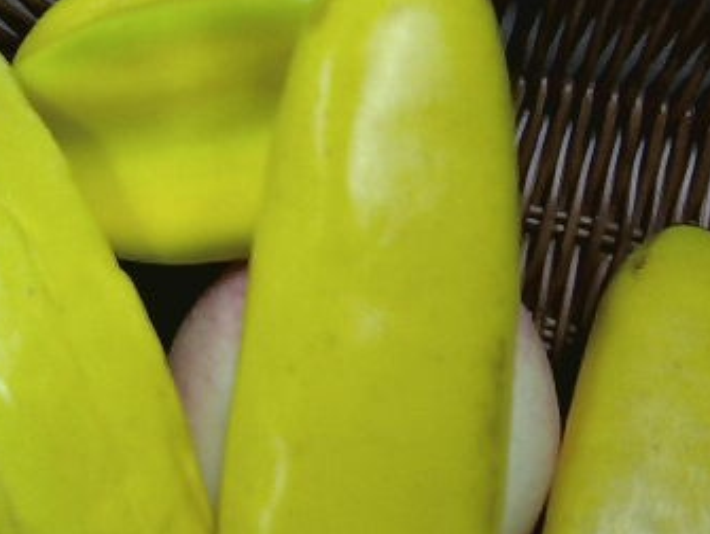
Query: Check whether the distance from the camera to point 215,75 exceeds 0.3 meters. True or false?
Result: false
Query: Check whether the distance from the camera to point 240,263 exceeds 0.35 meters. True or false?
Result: false
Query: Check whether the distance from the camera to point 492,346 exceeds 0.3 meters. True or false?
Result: false
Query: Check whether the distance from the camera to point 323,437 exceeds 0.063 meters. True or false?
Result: true
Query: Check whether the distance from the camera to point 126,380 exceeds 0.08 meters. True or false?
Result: true
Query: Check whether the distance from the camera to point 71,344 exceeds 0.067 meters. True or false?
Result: true
